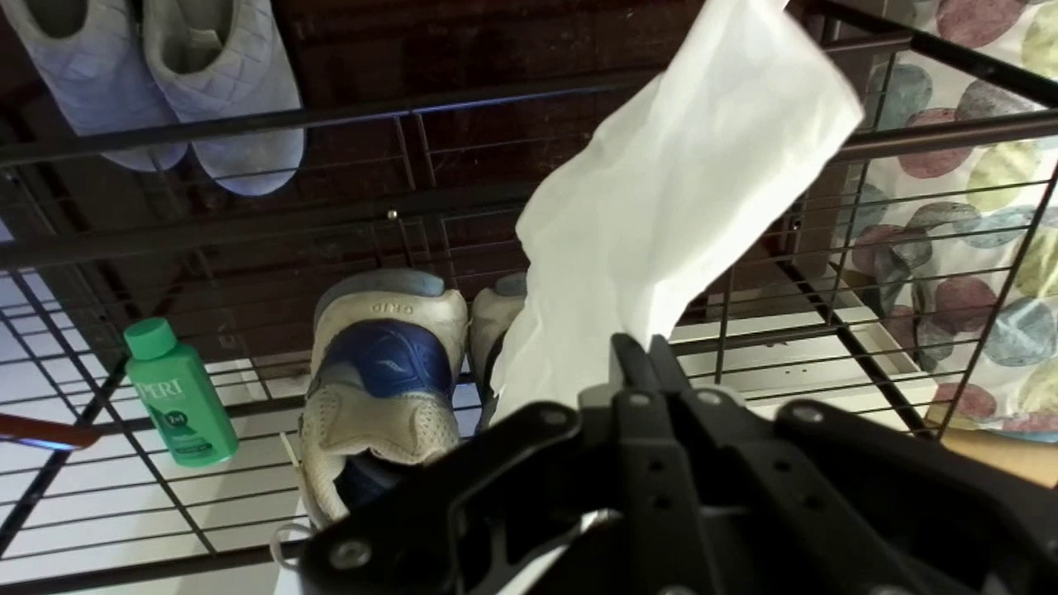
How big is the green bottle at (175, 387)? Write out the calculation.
Actual span ≈ 9.7 cm
Edge pixels: (139, 321), (216, 462)
Apparent span = √((216 − 139)² + (462 − 321)²) = 161 px
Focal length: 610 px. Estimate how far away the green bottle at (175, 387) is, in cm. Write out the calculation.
Distance = focal length × actual span / apparent span = 610 × 9.7 / 161 = 36.8 cm
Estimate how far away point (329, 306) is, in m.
0.32
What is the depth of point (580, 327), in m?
0.17
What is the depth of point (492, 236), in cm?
70.1
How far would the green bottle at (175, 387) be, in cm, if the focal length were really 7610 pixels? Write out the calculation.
Distance = focal length × actual span / apparent span = 7610 × 9.7 / 161 = 458.5 cm
